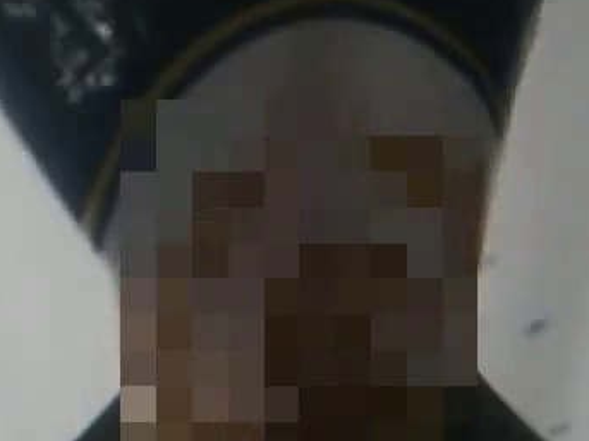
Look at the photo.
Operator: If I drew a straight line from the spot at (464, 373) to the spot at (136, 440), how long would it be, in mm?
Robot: 38 mm.
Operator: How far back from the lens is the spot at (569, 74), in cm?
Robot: 38.9 cm.
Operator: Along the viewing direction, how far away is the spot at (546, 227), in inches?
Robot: 17.8 in.
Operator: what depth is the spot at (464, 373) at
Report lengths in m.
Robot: 0.099 m.
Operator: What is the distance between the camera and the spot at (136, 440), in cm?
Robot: 8.6 cm.
